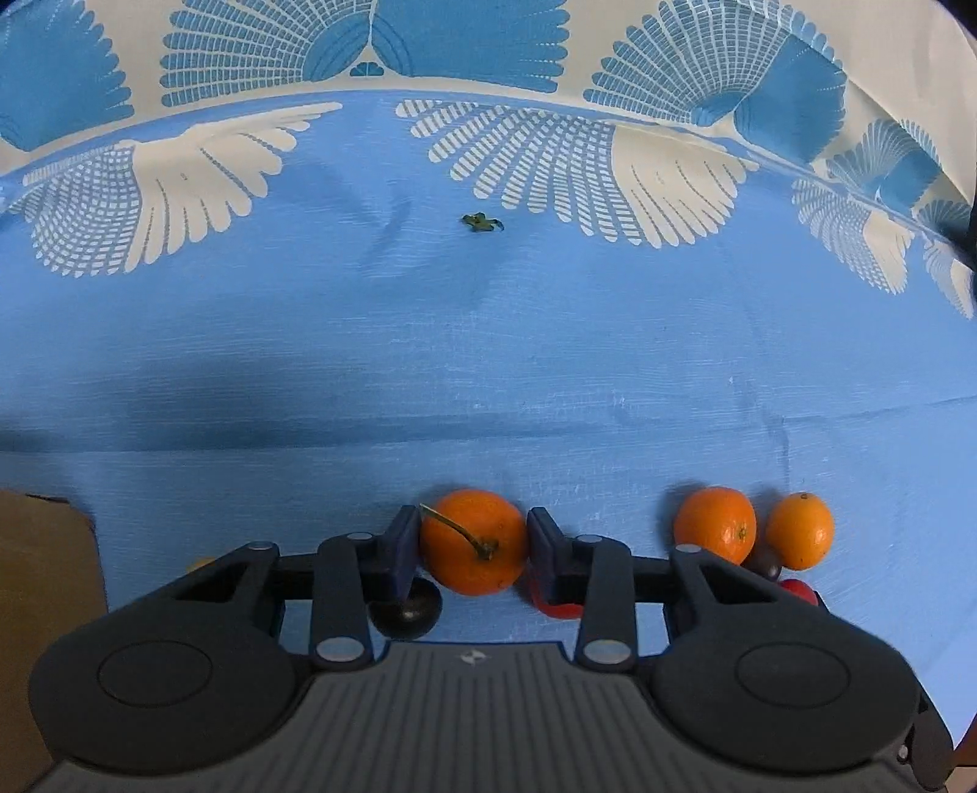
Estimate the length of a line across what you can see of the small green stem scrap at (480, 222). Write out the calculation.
Physical span ~ 1.9 cm
Edges: (463, 222), (501, 222)
Span in the image = 501 - 463 = 38 px
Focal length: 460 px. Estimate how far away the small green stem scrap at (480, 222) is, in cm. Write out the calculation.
Distance from the camera = focal length * physical span / span in the image = 460 * 1.9 / 38 = 23.0 cm
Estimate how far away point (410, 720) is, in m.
0.046
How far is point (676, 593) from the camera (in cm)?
8.2
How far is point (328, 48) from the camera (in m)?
0.207
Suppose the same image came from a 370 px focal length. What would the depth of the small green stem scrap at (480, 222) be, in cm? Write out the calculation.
Distance from the camera = focal length * physical span / span in the image = 370 * 1.9 / 38 = 18.5 cm
